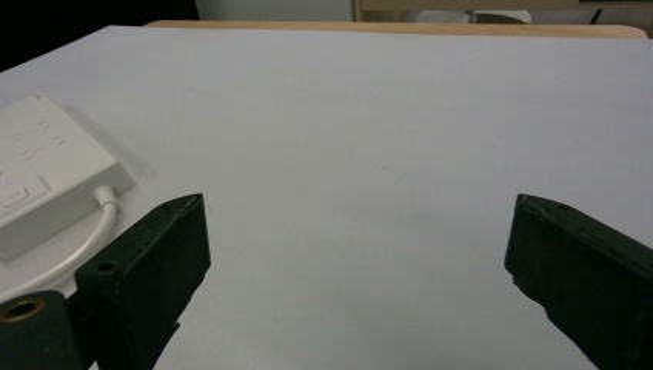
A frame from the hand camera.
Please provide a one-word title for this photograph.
Workspace

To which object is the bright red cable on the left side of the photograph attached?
The cable is white, attached to a white box.

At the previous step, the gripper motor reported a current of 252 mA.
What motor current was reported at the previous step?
The reported motor current was 252 mA.

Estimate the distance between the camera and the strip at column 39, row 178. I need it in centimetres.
Roughly 23.0 cm.

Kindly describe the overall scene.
Two dark gripper jaws extend into view from the lower left and lower right, above a largely empty white surface. A white box with a cable rests on the left side. A light wooden edge is visible along the far side of the surface.

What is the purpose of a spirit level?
A spirit level is used to determine whether a surface is horizontal or vertical.

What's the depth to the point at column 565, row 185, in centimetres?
It's 19.2 cm away.

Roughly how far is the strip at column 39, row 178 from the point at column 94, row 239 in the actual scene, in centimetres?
About 7.7 cm apart.

